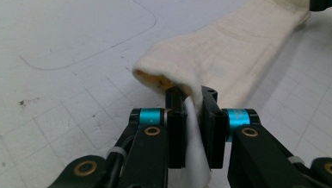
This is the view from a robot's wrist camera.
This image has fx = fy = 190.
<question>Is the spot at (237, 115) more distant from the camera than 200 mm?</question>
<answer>no</answer>
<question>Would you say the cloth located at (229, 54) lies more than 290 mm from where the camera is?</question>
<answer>no</answer>
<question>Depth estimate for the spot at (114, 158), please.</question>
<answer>63 mm</answer>
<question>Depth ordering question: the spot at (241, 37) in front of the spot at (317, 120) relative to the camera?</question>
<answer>no</answer>
